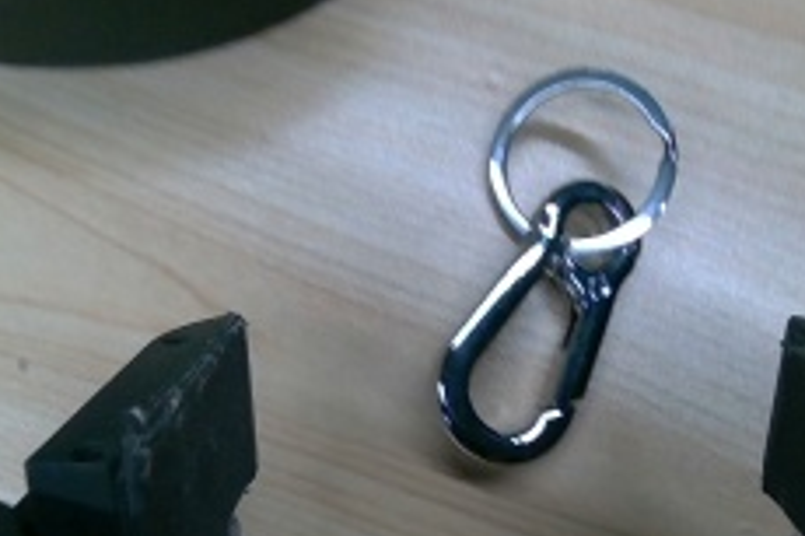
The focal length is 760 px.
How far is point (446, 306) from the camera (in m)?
0.12
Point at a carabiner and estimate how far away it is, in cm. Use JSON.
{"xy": [589, 282], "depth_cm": 12.5}
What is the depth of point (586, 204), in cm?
12.9
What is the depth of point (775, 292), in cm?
12.9
